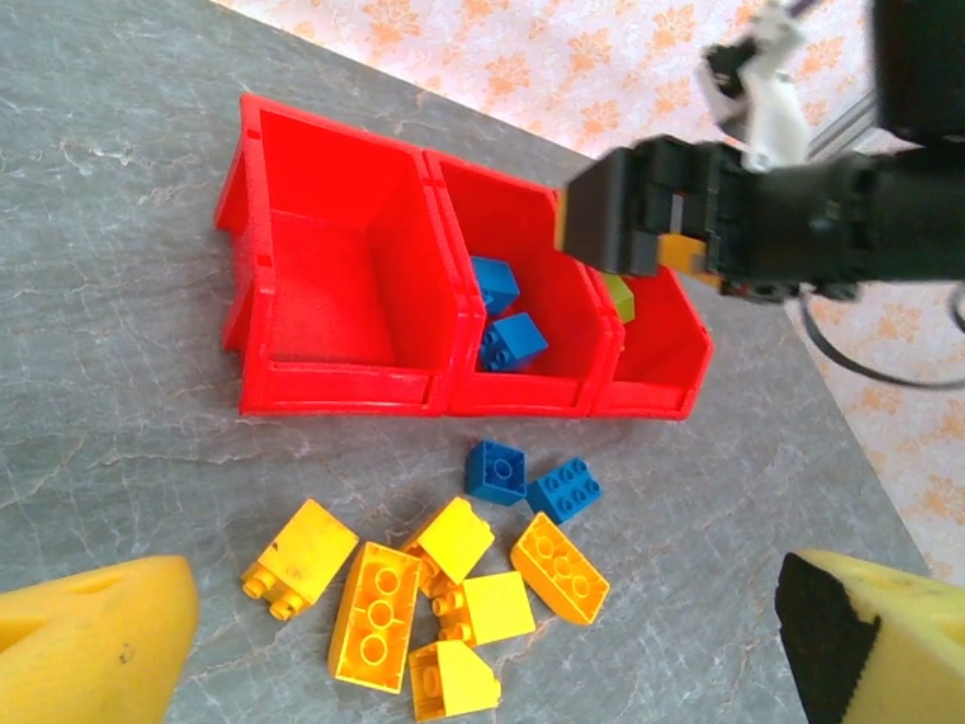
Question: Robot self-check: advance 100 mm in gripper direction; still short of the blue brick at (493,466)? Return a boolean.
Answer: True

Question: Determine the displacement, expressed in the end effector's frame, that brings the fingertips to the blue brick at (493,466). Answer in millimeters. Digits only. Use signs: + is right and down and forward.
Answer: (7, 146, 235)

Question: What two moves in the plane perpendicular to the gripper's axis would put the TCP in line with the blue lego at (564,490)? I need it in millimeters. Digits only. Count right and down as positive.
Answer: (55, 176)

